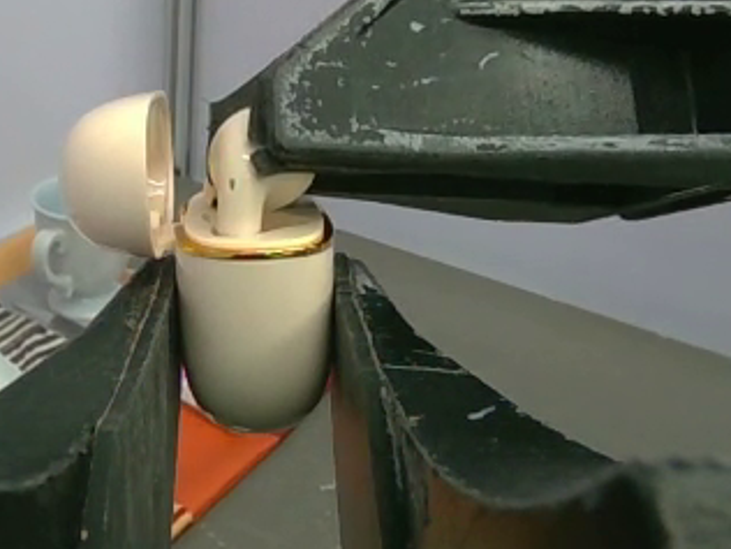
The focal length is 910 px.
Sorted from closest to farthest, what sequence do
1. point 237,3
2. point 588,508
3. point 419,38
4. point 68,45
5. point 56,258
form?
point 588,508, point 419,38, point 56,258, point 68,45, point 237,3

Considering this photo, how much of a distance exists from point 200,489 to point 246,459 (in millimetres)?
40

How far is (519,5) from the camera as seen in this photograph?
13.5cm

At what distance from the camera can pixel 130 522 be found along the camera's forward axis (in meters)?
0.09

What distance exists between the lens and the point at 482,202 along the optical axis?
0.16 metres

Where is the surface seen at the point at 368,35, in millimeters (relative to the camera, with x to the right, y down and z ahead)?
(0, -34, 126)

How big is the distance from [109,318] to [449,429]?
5.1cm

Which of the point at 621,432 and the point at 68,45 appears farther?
the point at 68,45

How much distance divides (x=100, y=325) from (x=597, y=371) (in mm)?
662

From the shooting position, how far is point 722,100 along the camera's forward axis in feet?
0.48

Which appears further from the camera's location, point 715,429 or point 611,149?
point 715,429

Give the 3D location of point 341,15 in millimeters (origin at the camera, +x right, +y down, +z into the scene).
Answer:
(-3, -37, 125)

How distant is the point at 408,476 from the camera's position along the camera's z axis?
74mm

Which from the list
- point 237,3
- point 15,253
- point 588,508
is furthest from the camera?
point 237,3

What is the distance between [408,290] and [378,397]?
0.72 m

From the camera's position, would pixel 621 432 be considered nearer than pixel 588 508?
No

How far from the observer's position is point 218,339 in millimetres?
121

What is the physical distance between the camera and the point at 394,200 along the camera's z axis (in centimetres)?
15.4

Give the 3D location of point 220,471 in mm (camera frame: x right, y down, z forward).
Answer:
(-91, 121, 573)

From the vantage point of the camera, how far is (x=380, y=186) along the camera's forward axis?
0.14 metres

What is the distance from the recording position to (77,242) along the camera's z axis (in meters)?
0.66

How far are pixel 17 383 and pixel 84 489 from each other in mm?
32

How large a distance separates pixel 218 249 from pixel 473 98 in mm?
44
